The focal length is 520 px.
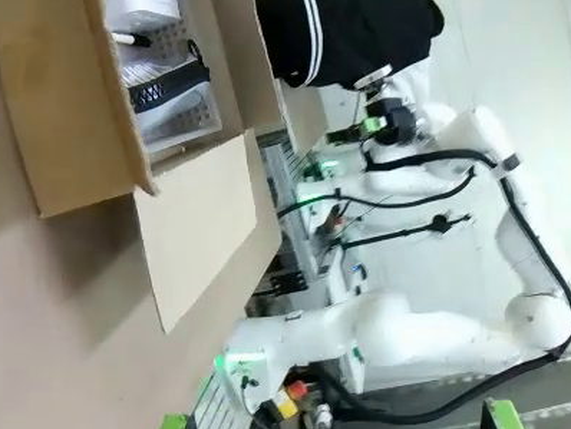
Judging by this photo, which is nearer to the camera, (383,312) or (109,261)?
(109,261)

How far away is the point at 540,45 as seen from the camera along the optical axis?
305.2 cm

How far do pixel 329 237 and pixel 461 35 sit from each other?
171.4 centimetres

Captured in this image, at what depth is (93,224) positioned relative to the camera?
49.8 cm

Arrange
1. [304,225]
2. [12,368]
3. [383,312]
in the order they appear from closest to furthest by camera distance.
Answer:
[12,368], [383,312], [304,225]

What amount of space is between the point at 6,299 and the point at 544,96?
3515 millimetres

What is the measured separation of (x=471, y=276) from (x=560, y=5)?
200.4 cm

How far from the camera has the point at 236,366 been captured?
102.8 cm

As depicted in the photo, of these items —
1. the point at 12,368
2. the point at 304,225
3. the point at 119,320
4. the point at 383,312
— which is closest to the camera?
the point at 12,368

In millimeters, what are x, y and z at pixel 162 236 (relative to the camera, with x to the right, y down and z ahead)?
(-108, 18, 449)

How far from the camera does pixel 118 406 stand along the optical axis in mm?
459

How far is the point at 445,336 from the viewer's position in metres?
0.946

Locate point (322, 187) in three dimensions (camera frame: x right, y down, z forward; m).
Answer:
(0.149, -0.113, 2.114)

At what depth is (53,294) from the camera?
0.414m

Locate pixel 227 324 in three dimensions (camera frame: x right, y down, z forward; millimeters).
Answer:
(-90, 168, 778)

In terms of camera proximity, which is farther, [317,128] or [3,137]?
[317,128]

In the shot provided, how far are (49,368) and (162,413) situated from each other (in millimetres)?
187

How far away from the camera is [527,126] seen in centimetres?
322.8

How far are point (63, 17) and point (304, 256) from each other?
1805 millimetres

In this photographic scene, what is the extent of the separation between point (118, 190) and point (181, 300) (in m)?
0.131

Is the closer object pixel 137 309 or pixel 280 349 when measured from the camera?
pixel 137 309

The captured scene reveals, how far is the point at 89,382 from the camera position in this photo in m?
0.430

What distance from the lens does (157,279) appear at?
0.428 metres
